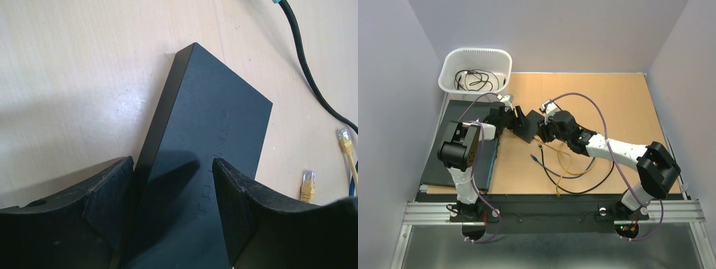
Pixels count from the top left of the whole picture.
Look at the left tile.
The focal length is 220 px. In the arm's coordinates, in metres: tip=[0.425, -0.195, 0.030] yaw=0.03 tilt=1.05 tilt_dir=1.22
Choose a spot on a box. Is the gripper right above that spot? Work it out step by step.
Box: at (207, 117)
Where the gripper would land: (171, 161)
Offset right in the picture ≈ 0.024 m
Offset up in the picture ≈ 0.031 m
Picture right, in the arm's axes = (cos(yaw), sin(yaw)) = (cos(0.03), sin(0.03)) = (1.000, 0.030)
Picture up, in the arm's axes = (-sin(yaw), cos(yaw)) = (-0.030, 1.000)
Move = offset right * picture right + offset up * picture up = 0.024 * (1.000, 0.030) + 0.031 * (-0.030, 1.000) = (0.023, 0.032) m
New position = tip + move = (0.425, -0.195) + (0.023, 0.032) = (0.448, -0.163) m
Length of the move = sqrt(0.023^2 + 0.032^2) = 0.039 m
Lined up (within 0.02 m)? 0.039 >= 0.02, so no
